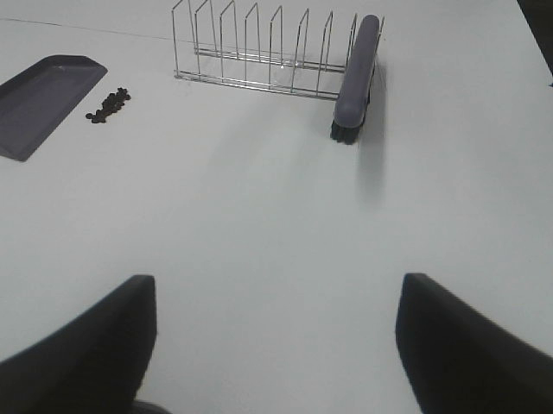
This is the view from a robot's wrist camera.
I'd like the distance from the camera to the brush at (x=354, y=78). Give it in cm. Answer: around 51.0 centimetres
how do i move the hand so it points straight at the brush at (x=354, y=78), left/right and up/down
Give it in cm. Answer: 10.0 centimetres to the right, 1.6 centimetres up
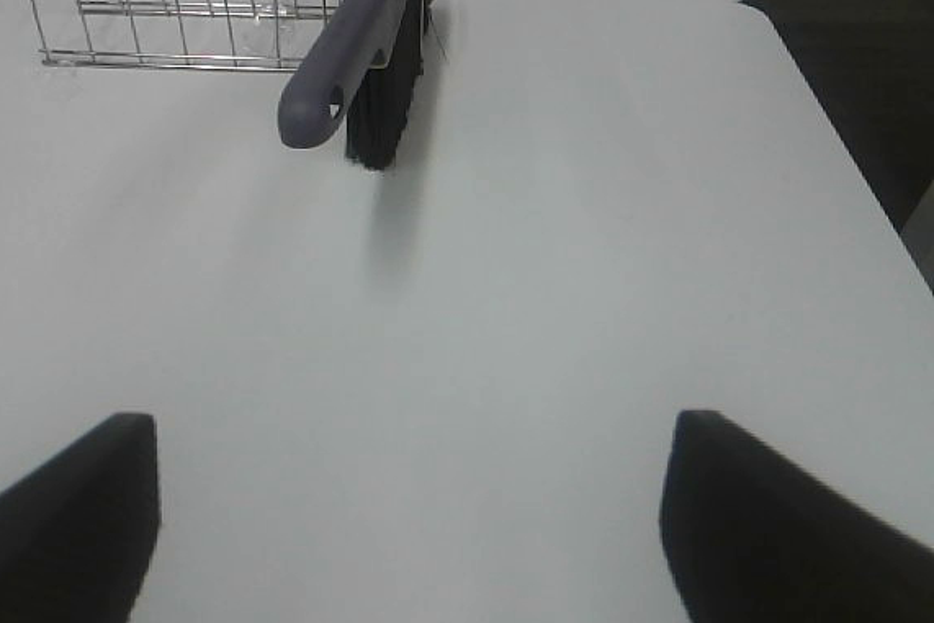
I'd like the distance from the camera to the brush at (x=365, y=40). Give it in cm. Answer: around 44.2 centimetres
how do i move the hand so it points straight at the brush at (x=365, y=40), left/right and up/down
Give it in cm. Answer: 1.7 centimetres to the left, 2.4 centimetres up
